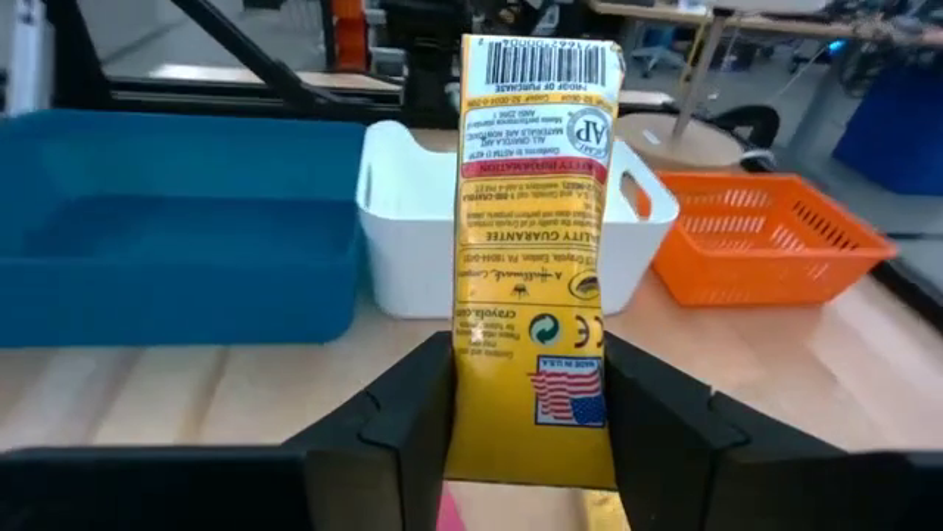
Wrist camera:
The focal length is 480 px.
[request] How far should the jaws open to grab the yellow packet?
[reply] I'd put it at 2.8cm.
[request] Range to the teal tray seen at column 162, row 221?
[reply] Around 36.3cm.
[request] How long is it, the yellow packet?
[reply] close to 8.7cm
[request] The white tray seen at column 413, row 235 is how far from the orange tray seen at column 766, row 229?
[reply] Straight line: 33.0cm.
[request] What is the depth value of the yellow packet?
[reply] That's 9.2cm.
